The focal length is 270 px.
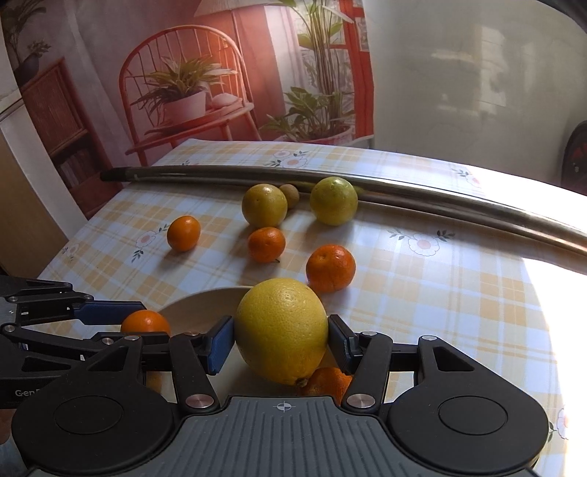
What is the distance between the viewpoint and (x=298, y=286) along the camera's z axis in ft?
0.433

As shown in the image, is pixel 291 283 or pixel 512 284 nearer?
pixel 291 283

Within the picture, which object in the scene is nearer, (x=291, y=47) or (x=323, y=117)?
(x=291, y=47)

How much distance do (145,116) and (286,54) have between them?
0.508 m

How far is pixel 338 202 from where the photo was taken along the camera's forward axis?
246mm

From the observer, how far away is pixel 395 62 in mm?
902

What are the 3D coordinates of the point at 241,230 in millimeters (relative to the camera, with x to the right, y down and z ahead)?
(-43, -28, 296)

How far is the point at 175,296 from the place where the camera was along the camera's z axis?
0.247 metres

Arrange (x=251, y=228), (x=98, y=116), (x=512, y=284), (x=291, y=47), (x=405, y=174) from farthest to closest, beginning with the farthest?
(x=291, y=47) → (x=98, y=116) → (x=405, y=174) → (x=251, y=228) → (x=512, y=284)

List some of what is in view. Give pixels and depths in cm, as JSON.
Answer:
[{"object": "big yellow lemon", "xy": [281, 330], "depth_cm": 11.5}, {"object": "little orange", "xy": [327, 383], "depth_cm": 12.4}]

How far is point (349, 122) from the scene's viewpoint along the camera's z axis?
38.27 inches

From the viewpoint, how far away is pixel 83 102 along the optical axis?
0.593 m

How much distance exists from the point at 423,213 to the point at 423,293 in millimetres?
104

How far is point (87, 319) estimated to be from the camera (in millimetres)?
158

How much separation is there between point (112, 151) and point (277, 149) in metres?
0.669

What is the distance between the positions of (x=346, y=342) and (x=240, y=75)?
907 mm

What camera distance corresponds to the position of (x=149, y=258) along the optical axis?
294mm

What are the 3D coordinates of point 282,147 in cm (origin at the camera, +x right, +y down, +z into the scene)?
(0.2, -18.1, 43.3)
